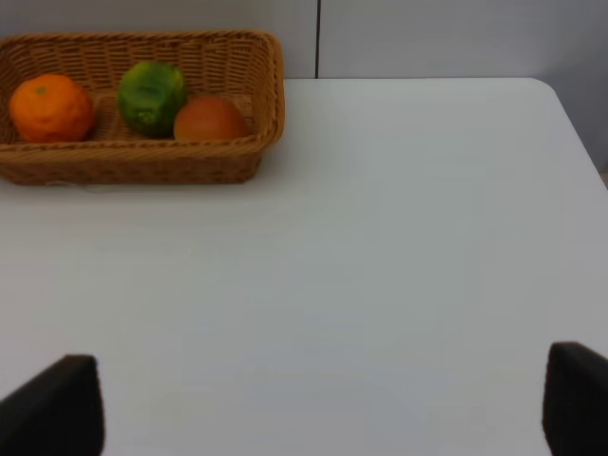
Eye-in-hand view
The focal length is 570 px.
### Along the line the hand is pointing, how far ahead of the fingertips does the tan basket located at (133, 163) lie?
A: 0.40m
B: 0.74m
A

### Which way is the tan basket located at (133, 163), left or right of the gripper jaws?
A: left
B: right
A

